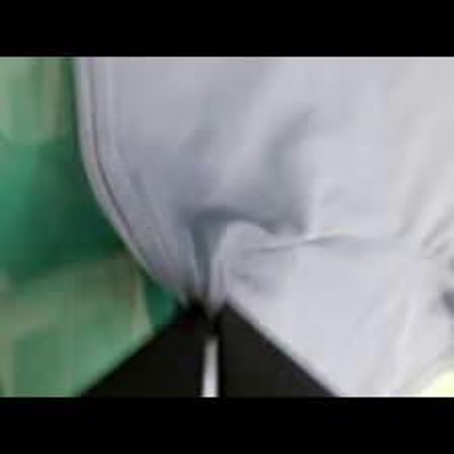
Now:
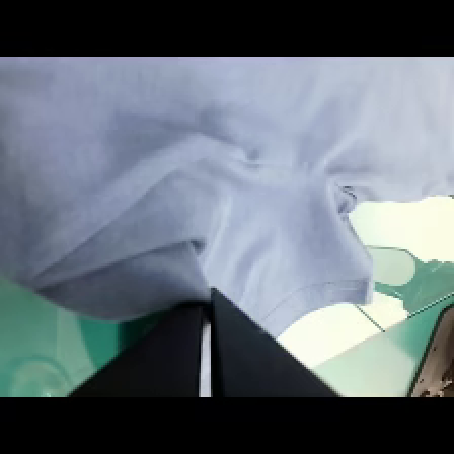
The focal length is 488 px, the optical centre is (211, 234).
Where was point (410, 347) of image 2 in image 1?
out of view
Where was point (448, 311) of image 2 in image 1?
out of view
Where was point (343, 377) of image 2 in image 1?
out of view
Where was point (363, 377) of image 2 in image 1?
out of view
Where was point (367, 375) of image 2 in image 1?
out of view
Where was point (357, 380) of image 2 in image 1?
out of view
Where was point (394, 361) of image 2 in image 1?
out of view
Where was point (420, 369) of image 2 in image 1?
out of view
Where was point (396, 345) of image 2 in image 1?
out of view
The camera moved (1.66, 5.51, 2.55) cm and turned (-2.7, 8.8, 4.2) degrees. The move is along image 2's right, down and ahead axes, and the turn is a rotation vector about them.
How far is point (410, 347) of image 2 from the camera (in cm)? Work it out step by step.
In image 1: out of view, so can't triangulate
Depth ~ 52.7 cm
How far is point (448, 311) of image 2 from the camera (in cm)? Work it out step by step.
In image 1: out of view, so can't triangulate
Depth ~ 55.2 cm
